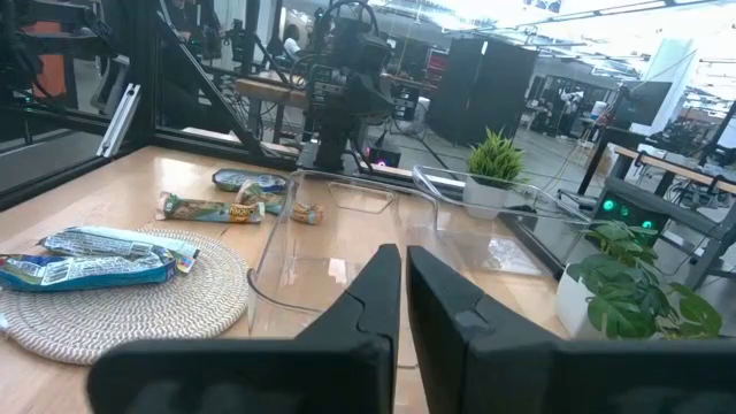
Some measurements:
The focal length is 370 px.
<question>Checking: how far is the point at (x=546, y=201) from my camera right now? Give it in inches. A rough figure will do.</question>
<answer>The point at (x=546, y=201) sits about 26 inches away.</answer>
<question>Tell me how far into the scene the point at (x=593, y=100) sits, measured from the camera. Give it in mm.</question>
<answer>Roughly 4439 millimetres from the viewpoint.</answer>
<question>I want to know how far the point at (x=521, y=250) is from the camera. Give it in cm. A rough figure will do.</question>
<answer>It's 63 centimetres away.</answer>
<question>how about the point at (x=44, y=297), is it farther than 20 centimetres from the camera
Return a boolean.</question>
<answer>True</answer>
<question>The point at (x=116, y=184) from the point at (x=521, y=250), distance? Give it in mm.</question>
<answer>That's roughly 635 millimetres.</answer>
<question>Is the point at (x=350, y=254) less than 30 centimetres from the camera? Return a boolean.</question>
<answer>False</answer>
